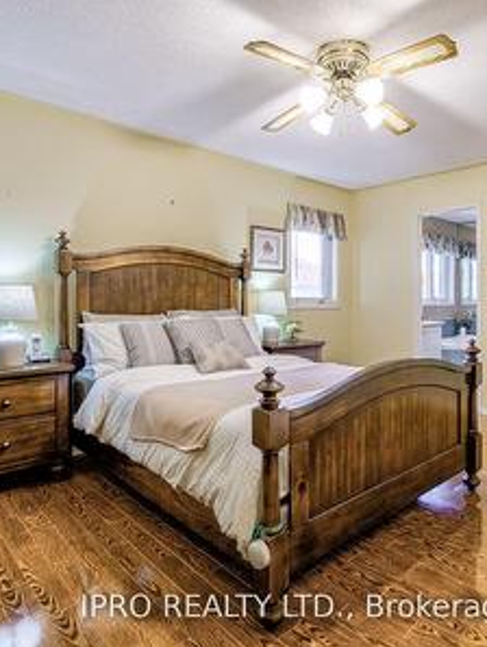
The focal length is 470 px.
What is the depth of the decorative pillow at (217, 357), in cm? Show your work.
Opposite edges: (194, 364), (246, 358)
Actual span ≈ 35.1 cm
Apparent span = √((246 − 194)² + (364 − 358)²) = 52 px
Distance = focal length × actual span ÷ apparent span = 470 × 35.1 ÷ 52 = 317.2 cm
